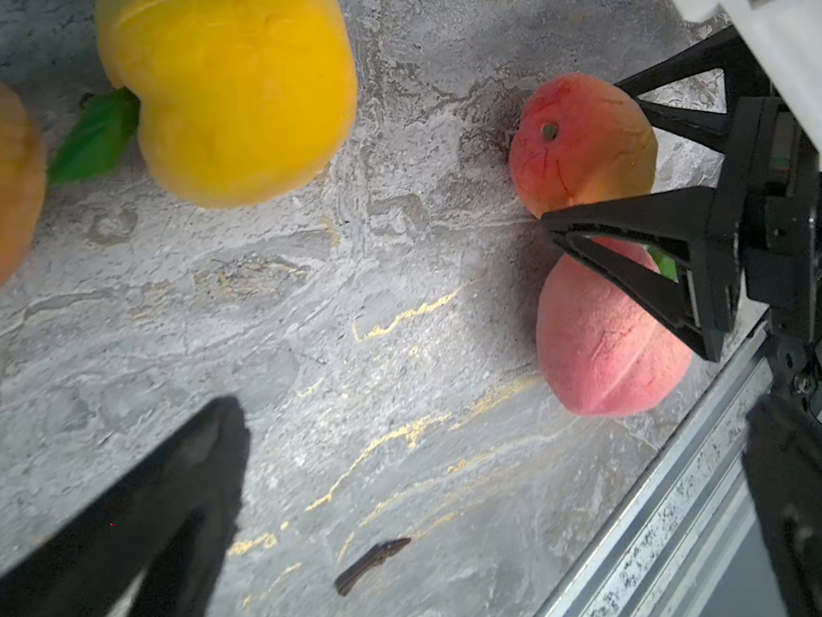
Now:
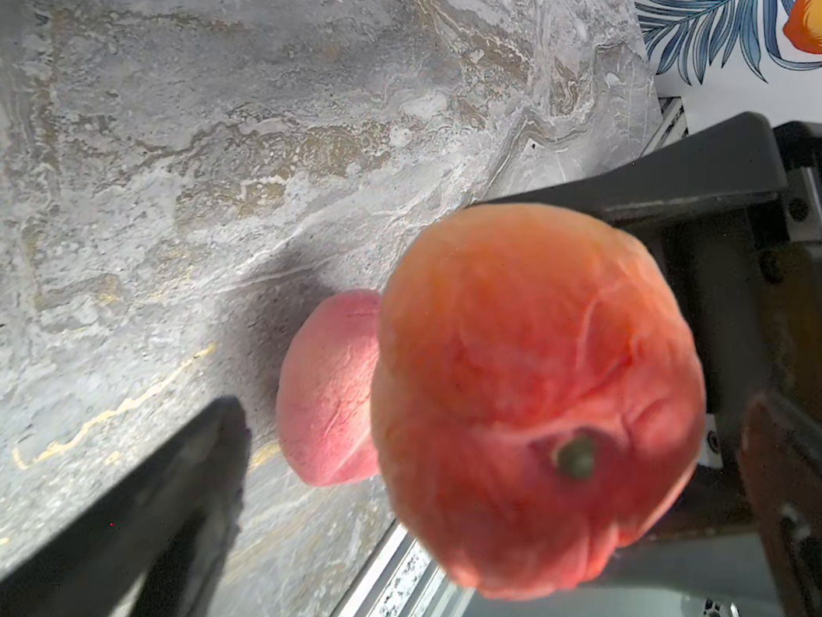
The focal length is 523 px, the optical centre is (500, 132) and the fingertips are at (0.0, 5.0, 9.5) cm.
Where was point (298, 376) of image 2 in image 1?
[559, 307]
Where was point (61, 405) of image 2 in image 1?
[381, 296]
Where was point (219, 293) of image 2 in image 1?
[489, 226]
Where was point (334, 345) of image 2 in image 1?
[593, 279]
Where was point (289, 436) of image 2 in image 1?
[554, 362]
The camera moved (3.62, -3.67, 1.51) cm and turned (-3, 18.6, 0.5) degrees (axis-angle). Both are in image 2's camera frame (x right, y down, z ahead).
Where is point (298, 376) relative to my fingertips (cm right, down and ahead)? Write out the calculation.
Same point in image 1: (559, 307)
Lens distortion: small
With the camera's turn undone = (559, 307) rotated by (3, -18.6, -0.5) degrees = (389, 280)
Disparity in y = 280 − 376 = -96 px
Pixels from centre = 280 − 132 = 148 px
Depth = (focal length × move down − pixels from centre × move ahead) / disparity = (523 × (-3.67) − 148 × 1.51) / (-96) = (-1919.41 − 223.48) / (-96) = -2142.89 / (-96) = 22.3 cm
Right of the camera ≈ -8.6 cm
Down from the camera ≈ 9.8 cm
From the fingertips = (right, down, depth) − fingertips = (-8.6, 9.8, 22.3) − (0.0, 5.0, 9.5) = (-8.6, 4.8, 12.8) cm
If I closed now, would that point be between the fingertips? no
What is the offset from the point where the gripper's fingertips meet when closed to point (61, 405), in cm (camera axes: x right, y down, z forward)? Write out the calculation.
Same point in image 1: (381, 296)
Lens distortion: small
With the camera's turn undone = (381, 296) rotated by (3, -18.6, -0.5) degrees = (186, 289)
Disparity in x = 186 − 61 = 125 px
Pixels from centre = 186 − 500 = -314 px
Depth = (focal length × move right − pixels from centre × move ahead) / disparity = (523 × 3.62 − (-314) × 1.51) / 125 = (1893.26 − (-474.14)) / 125 = 2367.4 / 125 = 18.9 cm
Right of the camera ≈ -15.9 cm
Down from the camera ≈ 9.3 cm
From the fingertips = (right, down, depth) − fingertips = (-15.9, 9.3, 18.9) − (0.0, 5.0, 9.5) = (-15.9, 4.3, 9.4) cm
If I closed now, would that point be between the fingertips? no
